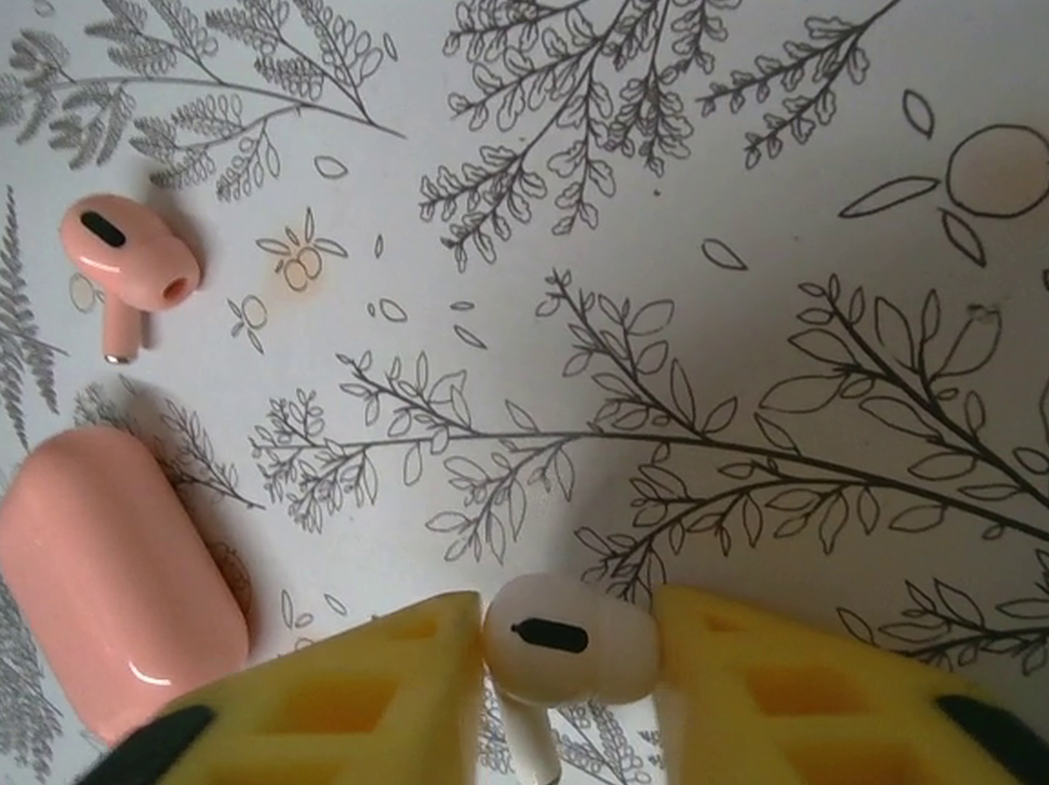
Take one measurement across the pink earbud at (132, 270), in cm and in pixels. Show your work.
True size: about 1.7 cm
Endpoints: (94, 285), (189, 248)
Size in pixels = sqrt((189 - 94)^2 + (285 - 248)^2) = 102 px
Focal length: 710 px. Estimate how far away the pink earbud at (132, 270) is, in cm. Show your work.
Depth = focal length * true size / size in pixels = 710 * 1.7 / 102 = 11.8 cm
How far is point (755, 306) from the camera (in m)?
0.080
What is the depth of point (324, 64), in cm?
10.3
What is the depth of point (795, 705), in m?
0.073
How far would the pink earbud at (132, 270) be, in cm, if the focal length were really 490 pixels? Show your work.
Depth = focal length * true size / size in pixels = 490 * 1.7 / 102 = 8.2 cm
